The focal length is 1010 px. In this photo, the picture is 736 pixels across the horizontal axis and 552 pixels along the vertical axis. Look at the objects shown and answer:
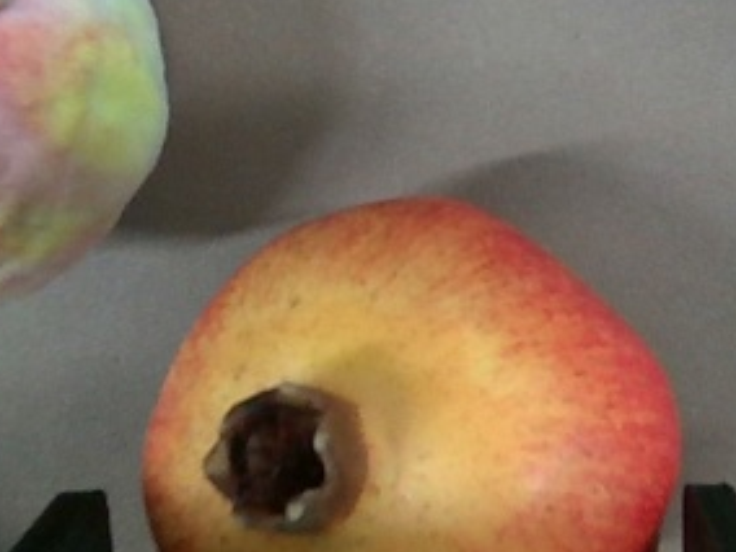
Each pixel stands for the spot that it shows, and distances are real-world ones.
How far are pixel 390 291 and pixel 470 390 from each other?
0.016 m

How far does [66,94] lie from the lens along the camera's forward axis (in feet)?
0.448

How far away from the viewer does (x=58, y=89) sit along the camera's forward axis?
0.136m

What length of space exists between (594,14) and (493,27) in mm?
18

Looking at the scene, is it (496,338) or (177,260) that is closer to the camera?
(496,338)

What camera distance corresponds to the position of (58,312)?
20.3cm

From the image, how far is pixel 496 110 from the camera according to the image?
7.04 inches

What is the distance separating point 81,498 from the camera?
0.155 m

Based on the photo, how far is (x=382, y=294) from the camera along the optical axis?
0.129 meters

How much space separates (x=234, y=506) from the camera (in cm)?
12.4

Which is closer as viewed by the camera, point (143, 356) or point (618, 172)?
point (618, 172)

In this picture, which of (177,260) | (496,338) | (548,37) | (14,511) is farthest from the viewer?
(14,511)

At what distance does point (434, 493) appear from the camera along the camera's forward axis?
12.4 cm

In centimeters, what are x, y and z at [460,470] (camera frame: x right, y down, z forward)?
(1.1, 2.3, 12.4)

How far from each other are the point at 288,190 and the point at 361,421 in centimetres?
7.3

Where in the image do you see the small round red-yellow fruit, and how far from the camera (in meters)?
[413,467], 0.124 meters

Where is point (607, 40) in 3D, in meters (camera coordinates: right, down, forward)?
(0.043, -0.042, 0.172)

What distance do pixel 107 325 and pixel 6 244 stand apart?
0.204ft
